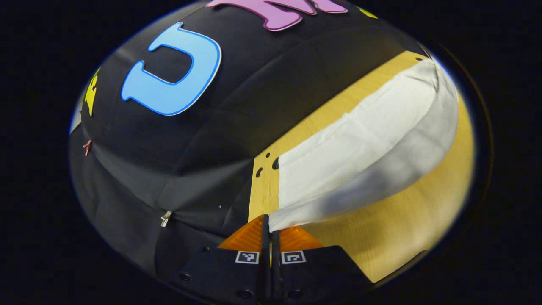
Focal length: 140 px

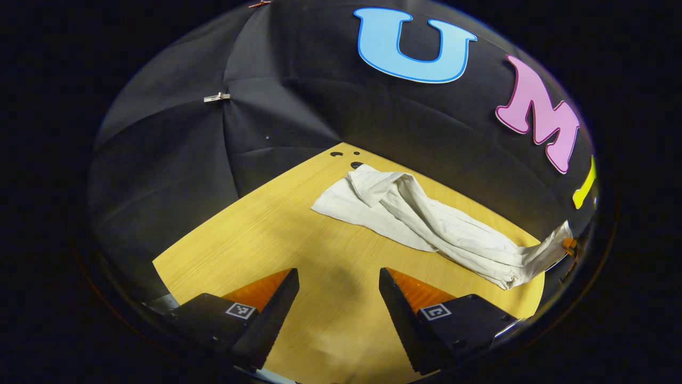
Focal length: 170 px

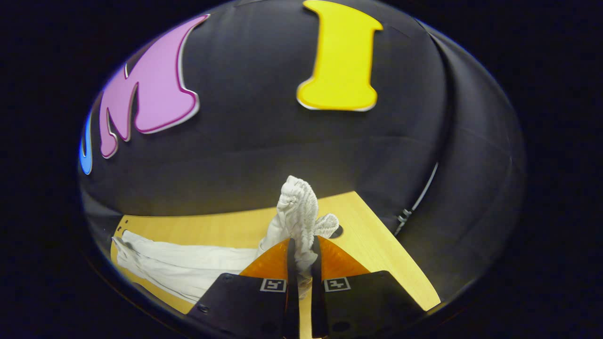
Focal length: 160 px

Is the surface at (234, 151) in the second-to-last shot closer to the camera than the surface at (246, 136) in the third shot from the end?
No.
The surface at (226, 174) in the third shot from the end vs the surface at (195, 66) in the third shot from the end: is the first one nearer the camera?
No.
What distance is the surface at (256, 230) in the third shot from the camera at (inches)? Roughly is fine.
About 14in.
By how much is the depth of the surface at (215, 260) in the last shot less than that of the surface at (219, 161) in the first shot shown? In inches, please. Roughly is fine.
12in.
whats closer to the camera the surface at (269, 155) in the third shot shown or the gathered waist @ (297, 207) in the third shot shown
The gathered waist @ (297, 207) in the third shot shown.
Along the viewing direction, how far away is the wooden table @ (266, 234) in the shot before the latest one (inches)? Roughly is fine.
About 12in.
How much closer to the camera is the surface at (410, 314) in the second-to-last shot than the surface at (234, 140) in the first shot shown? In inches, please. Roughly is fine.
16in.
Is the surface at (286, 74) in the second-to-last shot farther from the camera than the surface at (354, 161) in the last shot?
Yes.
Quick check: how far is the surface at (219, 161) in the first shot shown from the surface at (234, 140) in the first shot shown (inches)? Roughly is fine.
About 6in.
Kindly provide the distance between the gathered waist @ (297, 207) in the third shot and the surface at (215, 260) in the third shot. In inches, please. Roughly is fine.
About 10in.
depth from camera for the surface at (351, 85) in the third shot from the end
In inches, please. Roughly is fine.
About 14in.
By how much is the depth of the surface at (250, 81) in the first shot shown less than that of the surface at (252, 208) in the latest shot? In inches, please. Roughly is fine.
4in.
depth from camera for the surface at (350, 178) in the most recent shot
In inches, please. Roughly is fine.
About 16in.
